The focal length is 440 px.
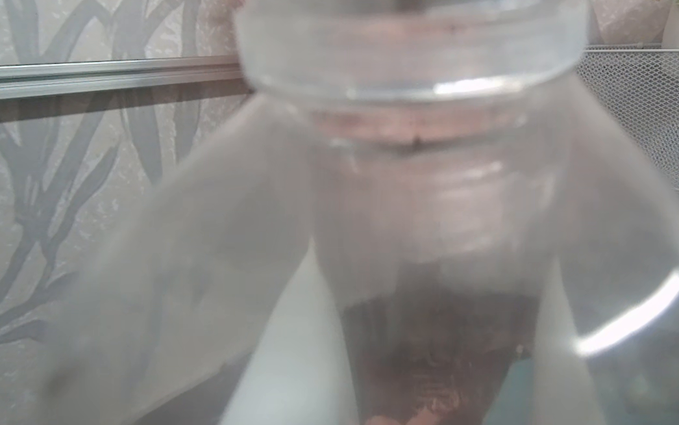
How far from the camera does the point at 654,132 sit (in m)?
0.549

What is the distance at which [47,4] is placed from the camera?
1.700 feet

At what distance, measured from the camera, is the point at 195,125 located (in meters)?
0.646

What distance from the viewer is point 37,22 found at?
0.517 m

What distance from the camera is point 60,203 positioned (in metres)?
0.565

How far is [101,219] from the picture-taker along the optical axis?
59.6 cm

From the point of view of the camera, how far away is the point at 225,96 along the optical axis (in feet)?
2.180

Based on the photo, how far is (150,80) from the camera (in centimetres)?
55.9

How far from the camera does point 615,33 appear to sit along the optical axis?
0.608 m

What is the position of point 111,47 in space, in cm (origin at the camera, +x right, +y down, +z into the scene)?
(-26.1, -18.6, 56.4)
